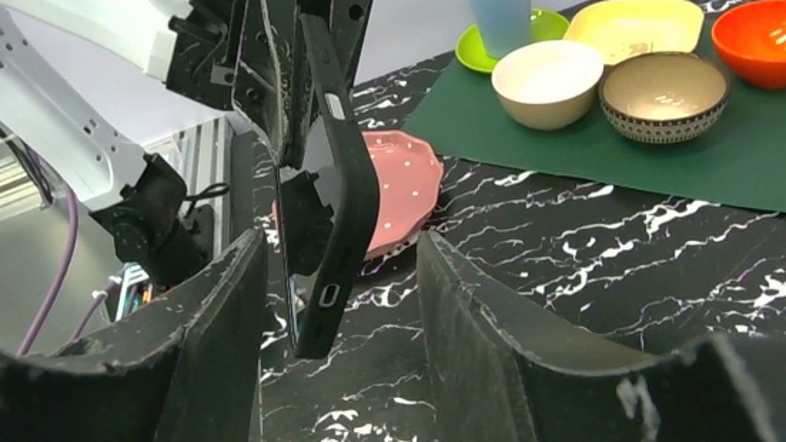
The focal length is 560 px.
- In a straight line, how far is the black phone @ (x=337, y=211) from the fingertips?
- 1 cm.
